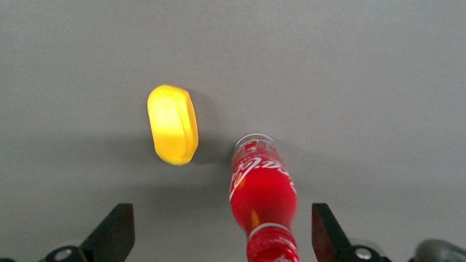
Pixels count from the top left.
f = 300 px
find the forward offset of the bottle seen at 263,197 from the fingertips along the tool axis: 3.1 cm
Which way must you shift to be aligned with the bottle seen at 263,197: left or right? Right
